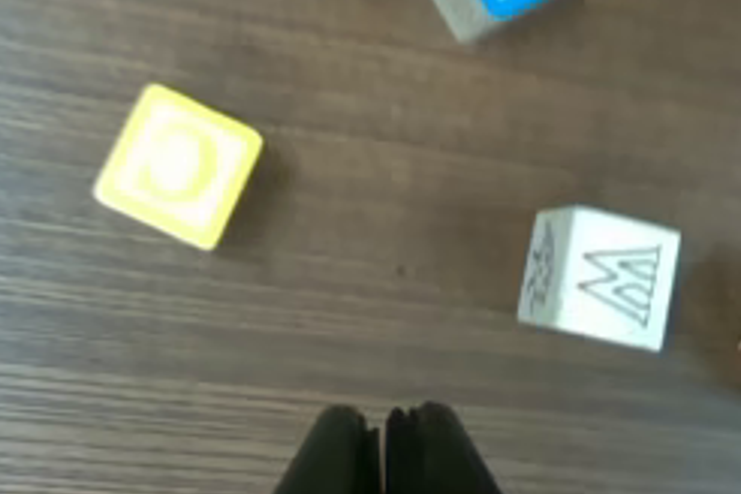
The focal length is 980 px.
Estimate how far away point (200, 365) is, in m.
0.260
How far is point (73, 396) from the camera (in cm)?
25.3
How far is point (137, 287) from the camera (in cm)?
26.1
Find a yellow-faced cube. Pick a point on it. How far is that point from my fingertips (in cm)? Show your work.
Where the fingertips would meet: pixel (384, 455), depth ~ 9.5 cm
Yellow-faced cube: pixel (182, 164), depth ~ 23.9 cm
Ahead = object depth - fingertip depth = 23.9 - 9.5 = 14.4 cm
Right of the fingertips ~ -5.1 cm
Down from the fingertips ~ -2.0 cm
Distance = sqrt(ahead**2 + right**2 + down**2) = sqrt(14.4**2 + (-5.1)**2 + (-2.0)**2) = 15.4 cm
